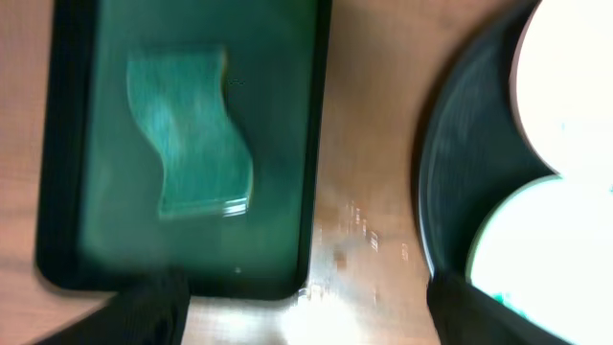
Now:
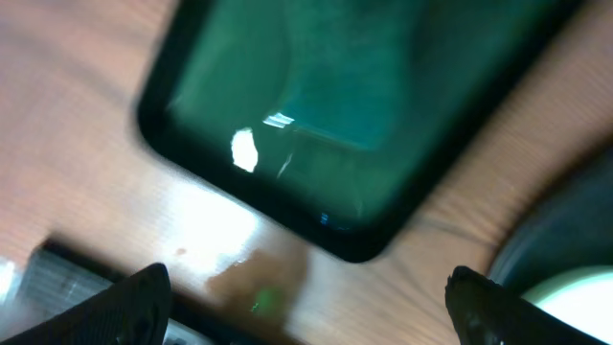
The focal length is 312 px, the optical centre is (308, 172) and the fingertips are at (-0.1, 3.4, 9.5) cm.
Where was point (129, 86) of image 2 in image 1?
[29, 248]
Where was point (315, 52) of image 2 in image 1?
[171, 147]
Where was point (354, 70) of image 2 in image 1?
[203, 146]
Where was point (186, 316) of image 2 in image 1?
out of view
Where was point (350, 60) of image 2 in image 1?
[196, 143]
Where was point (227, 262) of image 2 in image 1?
out of view
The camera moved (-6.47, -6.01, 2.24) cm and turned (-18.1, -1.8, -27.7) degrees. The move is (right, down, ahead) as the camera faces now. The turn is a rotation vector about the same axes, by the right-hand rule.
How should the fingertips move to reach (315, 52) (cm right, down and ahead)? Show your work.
In image 1: (171, 147)
Lens distortion: small
Without the rotation = (171, 147) rotated by (18.1, 1.8, 27.7) degrees = (222, -21)
Disparity in x = 222 - 315 = -93 px
Pixels from centre = 222 - 308 = -86 px
Depth = (focal length * move right - pixels from centre * move ahead) / disparity = (312 * (-6.47) - (-86) * 2.24) / (-93) = (-2018.64 - (-192.64)) / (-93) = -1826 / (-93) = 19.6 cm
Right of the camera = (x - centre x) * depth / focal length = (315 - 308) * 19.6 / 312 = 0.4 cm
Down from the camera = (y - centre y) * depth / focal length = (52 - 172) * 19.6 / 312 = -7.5 cm
From the fingertips = (right, down, depth) - fingertips = (0.4, -7.5, 19.6) - (-0.1, 3.4, 9.5) = (0.5, -10.9, 10.1) cm
Between the fingers? no
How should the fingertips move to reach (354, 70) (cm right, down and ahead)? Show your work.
In image 1: (203, 146)
Lens distortion: small
Without the rotation = (203, 146) rotated by (18.1, 1.8, 27.7) degrees = (254, -5)
Disparity in x = 254 - 354 = -100 px
Pixels from centre = 254 - 308 = -54 px
Depth = (focal length * move right - pixels from centre * move ahead) / disparity = (312 * (-6.47) - (-54) * 2.24) / (-100) = (-2018.64 - (-120.96)) / (-100) = -1897.68 / (-100) = 19.0 cm
Right of the camera = (x - centre x) * depth / focal length = (354 - 308) * 19.0 / 312 = 2.8 cm
Down from the camera = (y - centre y) * depth / focal length = (70 - 172) * 19.0 / 312 = -6.2 cm
From the fingertips = (right, down, depth) - fingertips = (2.8, -6.2, 19.0) - (-0.1, 3.4, 9.5) = (2.9, -9.6, 9.5) cm
Between the fingers? no
